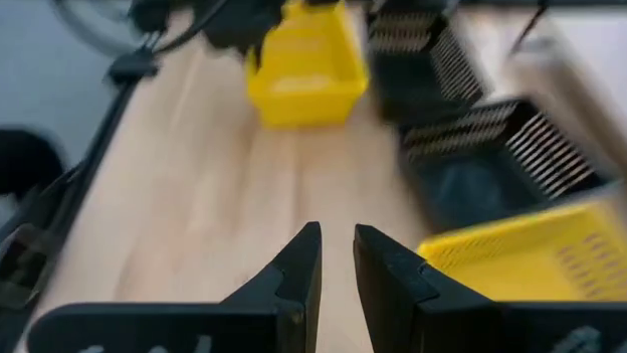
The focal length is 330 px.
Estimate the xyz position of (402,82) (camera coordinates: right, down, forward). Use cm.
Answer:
(11.1, -11.6, 40.7)

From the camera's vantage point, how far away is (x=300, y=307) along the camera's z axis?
5.5 centimetres

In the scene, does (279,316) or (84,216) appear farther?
(84,216)

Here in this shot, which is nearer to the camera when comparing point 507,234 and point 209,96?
point 507,234

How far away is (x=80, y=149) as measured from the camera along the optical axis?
342mm

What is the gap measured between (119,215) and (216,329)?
31.1cm

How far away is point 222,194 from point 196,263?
69 mm

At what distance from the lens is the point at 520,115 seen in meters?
0.328

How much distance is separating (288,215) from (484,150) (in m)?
0.222

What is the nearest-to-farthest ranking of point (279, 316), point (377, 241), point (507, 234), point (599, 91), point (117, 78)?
1. point (279, 316)
2. point (377, 241)
3. point (507, 234)
4. point (599, 91)
5. point (117, 78)

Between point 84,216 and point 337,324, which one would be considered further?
point 84,216

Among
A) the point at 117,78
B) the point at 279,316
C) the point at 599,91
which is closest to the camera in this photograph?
the point at 279,316

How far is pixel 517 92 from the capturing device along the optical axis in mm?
404

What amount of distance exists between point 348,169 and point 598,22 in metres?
0.386

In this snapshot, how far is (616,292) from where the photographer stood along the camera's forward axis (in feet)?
0.797

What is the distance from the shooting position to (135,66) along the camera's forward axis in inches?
15.97

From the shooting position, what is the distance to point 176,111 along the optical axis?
372 millimetres

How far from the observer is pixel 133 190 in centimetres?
31.2

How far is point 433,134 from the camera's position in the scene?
1.040 ft

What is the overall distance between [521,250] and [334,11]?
13.31 inches

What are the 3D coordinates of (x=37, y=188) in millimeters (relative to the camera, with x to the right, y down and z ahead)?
(-240, 10, 279)

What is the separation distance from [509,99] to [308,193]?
0.216m

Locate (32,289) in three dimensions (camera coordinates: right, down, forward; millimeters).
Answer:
(-212, 85, 242)
